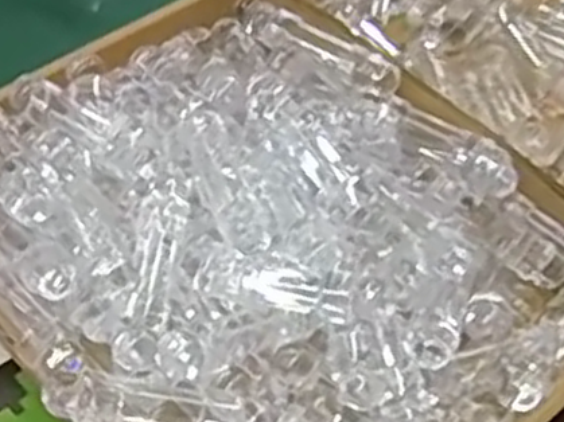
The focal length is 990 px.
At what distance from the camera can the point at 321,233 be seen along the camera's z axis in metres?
0.468

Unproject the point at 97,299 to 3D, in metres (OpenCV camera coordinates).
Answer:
(-0.083, 0.040, 0.435)

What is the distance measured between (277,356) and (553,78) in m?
0.316

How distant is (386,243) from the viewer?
19.01 inches

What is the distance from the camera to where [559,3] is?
71.5 centimetres

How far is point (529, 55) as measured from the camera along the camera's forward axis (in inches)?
26.47

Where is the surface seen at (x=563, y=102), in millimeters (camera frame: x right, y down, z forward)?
(176, -68, 655)

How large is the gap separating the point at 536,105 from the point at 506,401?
0.244 m

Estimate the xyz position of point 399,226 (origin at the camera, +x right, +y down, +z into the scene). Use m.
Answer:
(0.056, 0.008, 0.492)

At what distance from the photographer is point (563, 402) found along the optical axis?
46.3 centimetres

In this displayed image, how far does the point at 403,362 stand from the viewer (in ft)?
1.493

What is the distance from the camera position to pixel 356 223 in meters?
0.479

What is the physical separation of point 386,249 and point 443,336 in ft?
0.162

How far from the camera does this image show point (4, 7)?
0.739 metres

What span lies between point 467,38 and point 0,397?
387 mm

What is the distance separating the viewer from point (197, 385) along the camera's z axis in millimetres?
423

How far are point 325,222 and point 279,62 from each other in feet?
0.445
